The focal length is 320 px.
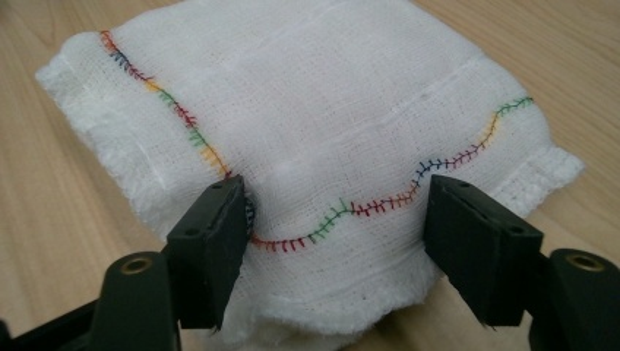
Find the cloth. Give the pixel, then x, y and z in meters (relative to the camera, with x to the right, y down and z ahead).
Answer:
[307,110], at (0.000, -0.019, 0.095)

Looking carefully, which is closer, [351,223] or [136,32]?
[351,223]

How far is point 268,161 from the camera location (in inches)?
3.54

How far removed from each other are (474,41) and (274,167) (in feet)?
0.423

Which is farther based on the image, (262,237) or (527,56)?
(527,56)

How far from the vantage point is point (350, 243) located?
0.086m

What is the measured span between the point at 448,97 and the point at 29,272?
15.0cm

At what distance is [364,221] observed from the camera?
0.088 meters

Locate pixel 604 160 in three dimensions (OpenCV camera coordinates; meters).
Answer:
(0.116, -0.006, 0.124)

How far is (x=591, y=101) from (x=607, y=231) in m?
0.061

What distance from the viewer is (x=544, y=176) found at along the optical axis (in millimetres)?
103

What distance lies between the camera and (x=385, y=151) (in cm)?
9.3

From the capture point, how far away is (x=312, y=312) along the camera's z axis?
0.081 metres

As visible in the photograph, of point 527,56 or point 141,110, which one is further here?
point 527,56

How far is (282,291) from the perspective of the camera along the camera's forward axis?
8.3 cm

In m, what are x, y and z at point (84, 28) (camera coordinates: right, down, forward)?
(-0.114, -0.075, 0.160)

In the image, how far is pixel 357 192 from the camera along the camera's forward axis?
0.090 meters
